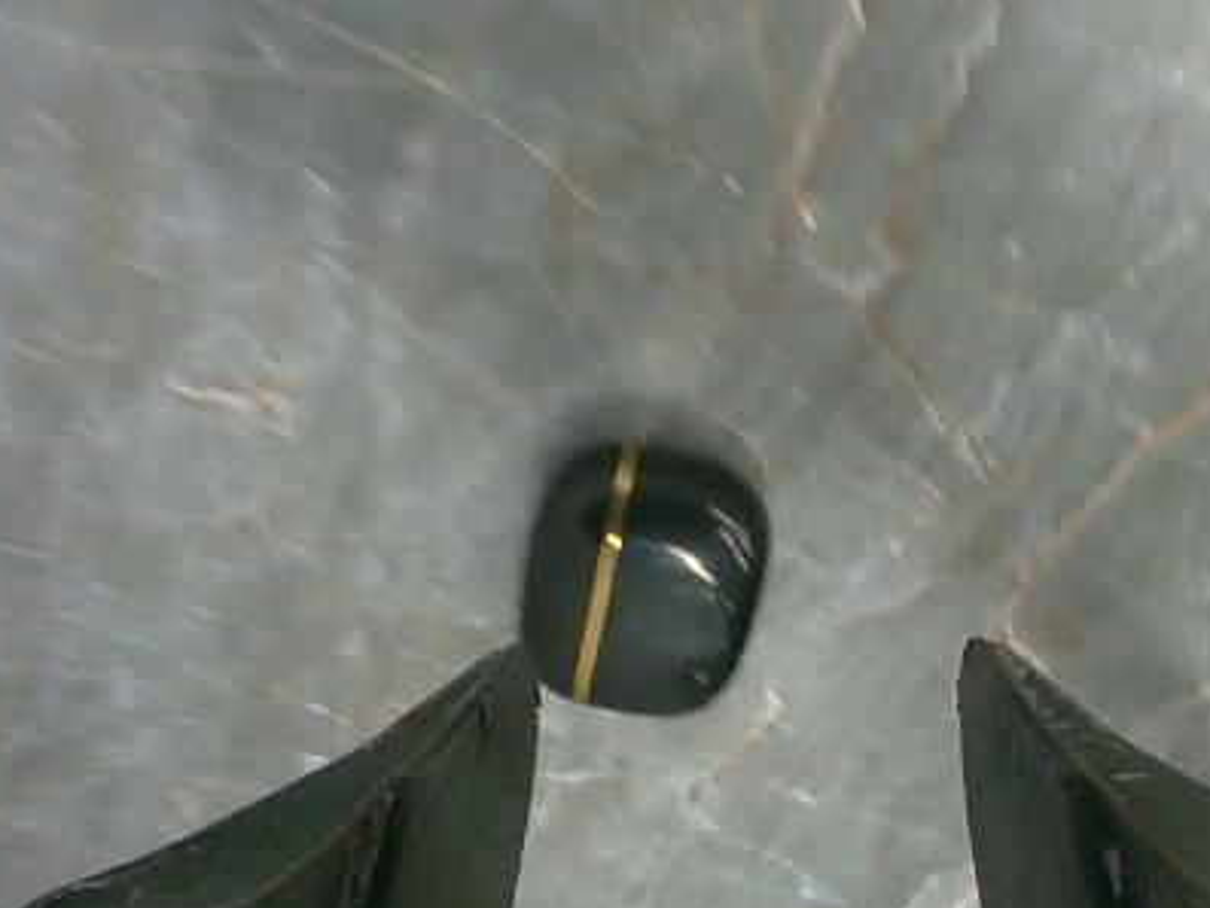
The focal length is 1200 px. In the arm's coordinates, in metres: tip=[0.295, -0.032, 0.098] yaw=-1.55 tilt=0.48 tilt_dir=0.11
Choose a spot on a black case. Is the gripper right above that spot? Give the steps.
Black case: pixel (647, 577)
Going straight down, the gripper lands at: (775, 437)
Offset right in the picture ≈ -0.022 m
Offset up in the picture ≈ -0.019 m
Picture right, in the arm's axes = (cos(yaw), sin(yaw)) = (cos(-1.55), sin(-1.55)) = (0.021, -1.000)
Picture up, in the arm's axes = (-sin(yaw), cos(yaw)) = (1.000, 0.021)
Move = offset right × picture right + offset up × picture up = -0.022 × (0.021, -1.000) + (-0.019) × (1.000, 0.021) = (-0.019, 0.022) m
Goal = tip + move = (0.295, -0.032) + (-0.019, 0.022) = (0.276, -0.010) m
Distance to move = √((-0.019)² + 0.022²) = 0.029 m
Lined up (within 0.02 m)? 0.029 ≥ 0.02, so no
